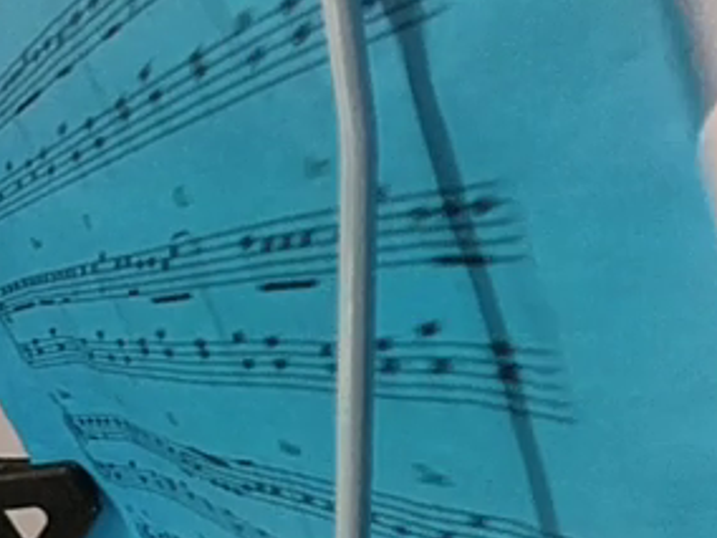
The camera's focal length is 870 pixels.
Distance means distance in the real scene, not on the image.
direct distance the spot at pixel (49, 122)–the spot at pixel (233, 420)	59 mm
the spot at pixel (455, 77) z-depth	71 mm
the spot at pixel (233, 420) depth from viewpoint	140 mm
the spot at pixel (448, 435) depth from viewpoint	93 mm
distance from camera to the spot at pixel (574, 157)	65 mm
